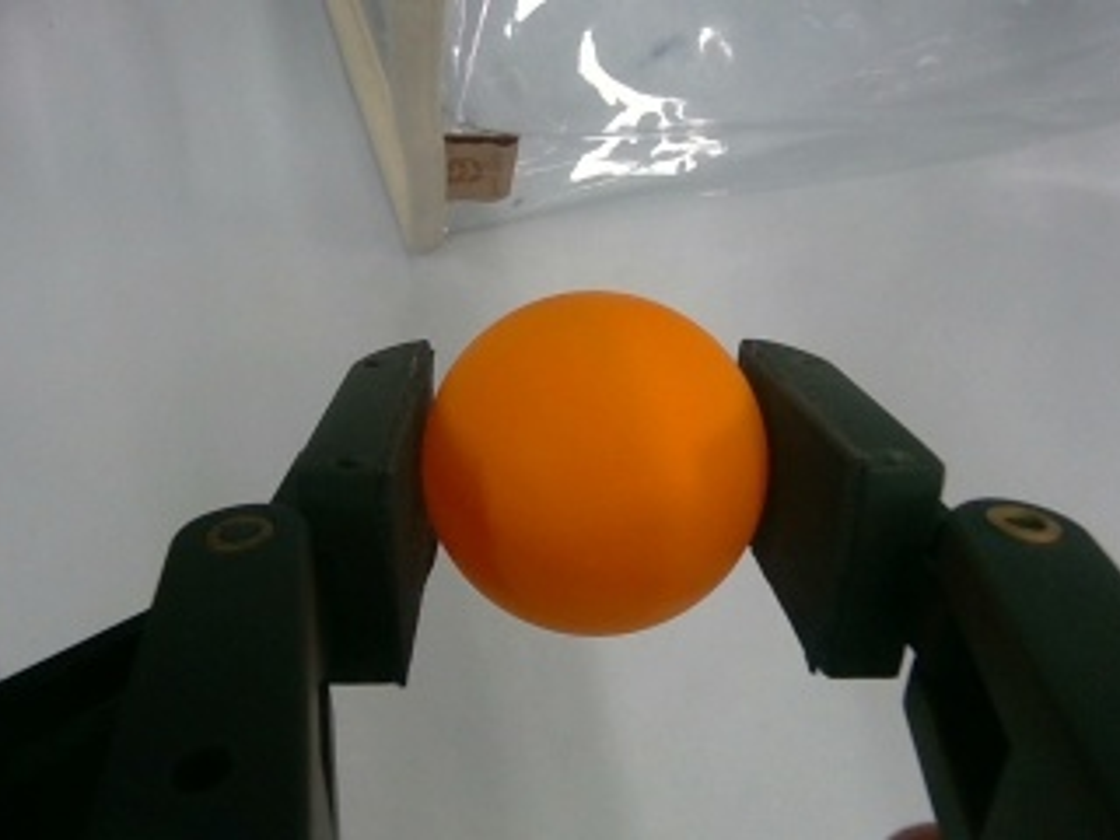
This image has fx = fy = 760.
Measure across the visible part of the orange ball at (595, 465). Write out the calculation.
Real size ≈ 4.3 cm
Edges: (595, 292), (595, 631)
Size in the image = 631 - 292 = 339 px
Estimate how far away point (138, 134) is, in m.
0.235
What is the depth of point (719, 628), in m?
0.230
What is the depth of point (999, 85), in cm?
22.9
